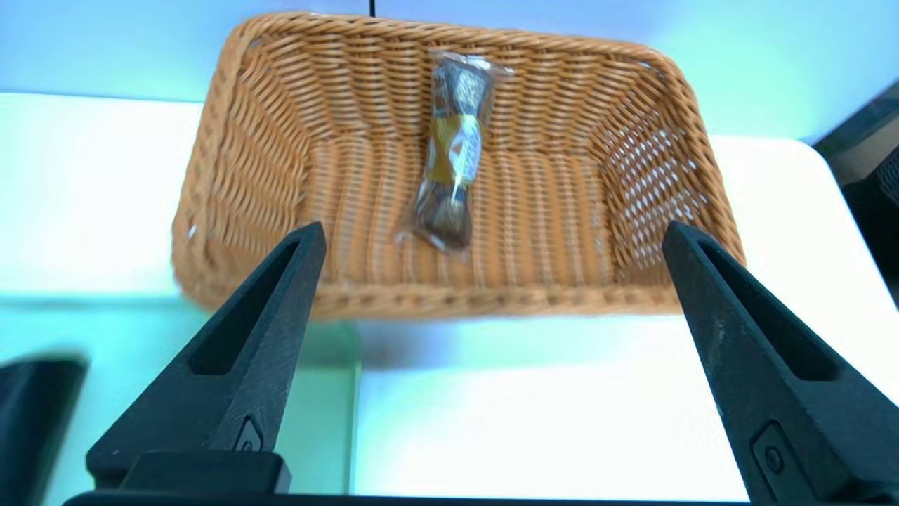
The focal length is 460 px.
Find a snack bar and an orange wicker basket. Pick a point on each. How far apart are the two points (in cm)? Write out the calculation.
Snack bar: at (453, 154), depth ≈ 28.4 cm
Orange wicker basket: at (281, 141), depth ≈ 30.6 cm
Difference across the image ≈ 11.7 cm
Depth difference = 30.6 − 28.4 = 2.2 cm
Straight-line distance = √(difference across the image² + depth difference²) = √(11.7² + 2.2²) = 11.9 cm
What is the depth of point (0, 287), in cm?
27.8
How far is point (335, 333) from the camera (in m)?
0.286
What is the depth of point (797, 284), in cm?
34.7
